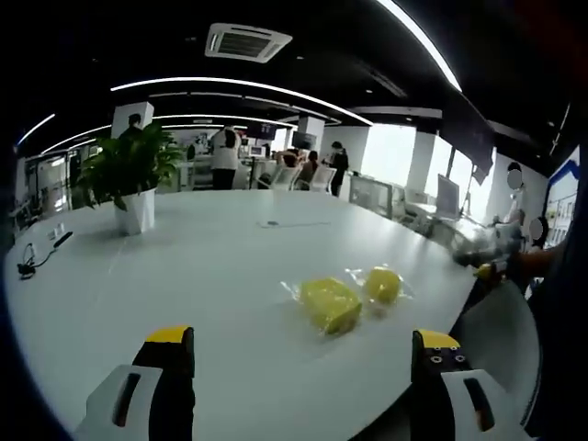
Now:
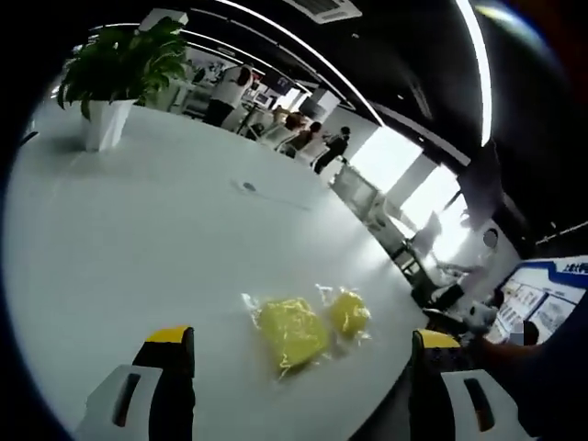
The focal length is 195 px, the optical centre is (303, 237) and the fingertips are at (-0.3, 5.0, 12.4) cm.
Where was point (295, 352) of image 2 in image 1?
[332, 309]
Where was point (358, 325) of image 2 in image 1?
[393, 289]
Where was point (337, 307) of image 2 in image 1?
[370, 282]
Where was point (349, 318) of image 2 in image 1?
[383, 286]
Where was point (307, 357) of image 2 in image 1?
[344, 312]
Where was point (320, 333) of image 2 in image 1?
[352, 295]
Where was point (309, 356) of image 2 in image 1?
[345, 311]
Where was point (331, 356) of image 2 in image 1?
[374, 318]
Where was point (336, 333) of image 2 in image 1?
[374, 301]
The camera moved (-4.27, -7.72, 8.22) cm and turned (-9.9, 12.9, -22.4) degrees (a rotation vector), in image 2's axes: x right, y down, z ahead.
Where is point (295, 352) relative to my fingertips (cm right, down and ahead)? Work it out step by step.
Same point in image 1: (332, 309)
Lens distortion: too large to triangulate
Estimated depth ≈ 19.9 cm
Right of the camera ≈ -0.9 cm
Down from the camera ≈ 13.4 cm
From the fingertips = (right, down, depth) - fingertips = (-0.9, 13.4, 19.9) - (-0.3, 5.0, 12.4) = (-0.6, 8.4, 7.5) cm
Would the fingertips close on that exact spot? no
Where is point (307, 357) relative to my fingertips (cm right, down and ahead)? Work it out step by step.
Same point in image 1: (344, 312)
Lens distortion: too large to triangulate
Estimated depth ≈ 20.4 cm
Right of the camera ≈ 0.5 cm
Down from the camera ≈ 14.6 cm
From the fingertips = (right, down, depth) - fingertips = (0.5, 14.6, 20.4) - (-0.3, 5.0, 12.4) = (0.8, 9.6, 8.0) cm
Would the fingertips close on that exact spot? no
